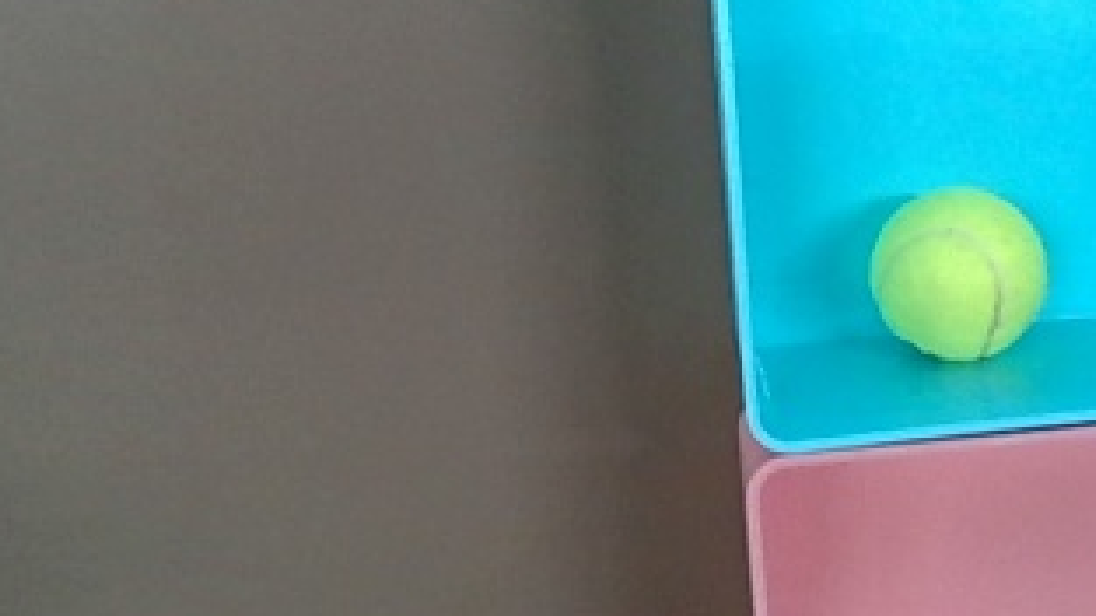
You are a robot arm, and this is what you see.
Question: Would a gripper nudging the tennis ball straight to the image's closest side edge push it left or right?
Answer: right

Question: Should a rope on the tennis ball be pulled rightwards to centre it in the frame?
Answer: no

